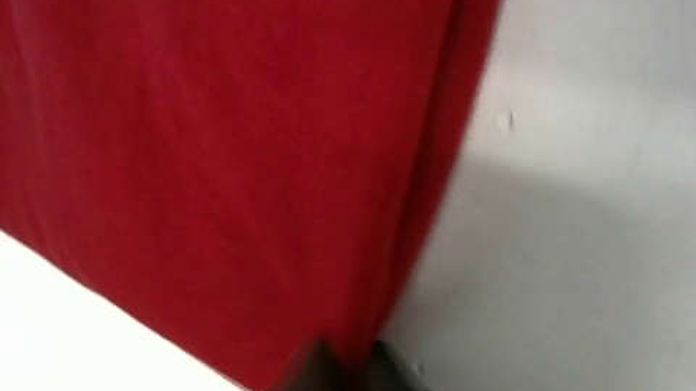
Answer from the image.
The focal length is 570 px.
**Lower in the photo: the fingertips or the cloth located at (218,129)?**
the fingertips

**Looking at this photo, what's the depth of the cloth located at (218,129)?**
around 16.0 centimeters

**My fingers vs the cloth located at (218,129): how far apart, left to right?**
3.6 centimeters left

